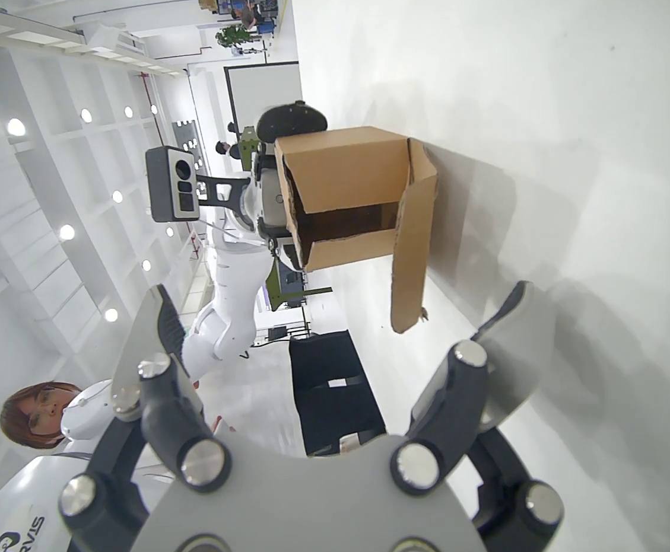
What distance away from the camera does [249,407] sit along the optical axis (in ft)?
2.63

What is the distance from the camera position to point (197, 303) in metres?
6.37

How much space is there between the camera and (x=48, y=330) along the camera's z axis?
13.108 ft

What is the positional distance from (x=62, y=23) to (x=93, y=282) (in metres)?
4.12

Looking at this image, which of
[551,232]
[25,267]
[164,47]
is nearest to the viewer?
[551,232]

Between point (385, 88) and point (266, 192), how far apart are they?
136 mm

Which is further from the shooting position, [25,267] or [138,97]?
[138,97]

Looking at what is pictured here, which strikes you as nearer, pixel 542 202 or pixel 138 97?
pixel 542 202

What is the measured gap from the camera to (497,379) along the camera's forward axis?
0.257ft

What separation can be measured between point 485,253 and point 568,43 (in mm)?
77

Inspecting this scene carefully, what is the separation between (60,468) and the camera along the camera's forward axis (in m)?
0.36

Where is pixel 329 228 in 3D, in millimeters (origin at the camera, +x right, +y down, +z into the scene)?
(-4, -34, 192)

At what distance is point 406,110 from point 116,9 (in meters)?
6.16

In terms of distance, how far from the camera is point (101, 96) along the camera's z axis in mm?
4562

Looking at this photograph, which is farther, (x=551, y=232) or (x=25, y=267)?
(x=25, y=267)

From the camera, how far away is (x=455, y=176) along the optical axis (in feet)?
0.45

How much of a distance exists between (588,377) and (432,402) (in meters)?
0.06

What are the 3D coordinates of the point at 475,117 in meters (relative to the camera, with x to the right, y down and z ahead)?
(0.058, -0.066, 0.113)

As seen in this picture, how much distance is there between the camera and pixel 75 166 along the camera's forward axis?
416.0 centimetres

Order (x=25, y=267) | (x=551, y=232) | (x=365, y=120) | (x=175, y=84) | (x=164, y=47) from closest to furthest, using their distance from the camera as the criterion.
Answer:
(x=551, y=232) < (x=365, y=120) < (x=25, y=267) < (x=164, y=47) < (x=175, y=84)

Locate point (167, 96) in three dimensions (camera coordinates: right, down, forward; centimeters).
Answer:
(-365.5, -392.0, 564.1)

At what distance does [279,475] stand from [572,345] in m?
0.10

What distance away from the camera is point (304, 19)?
0.38 metres
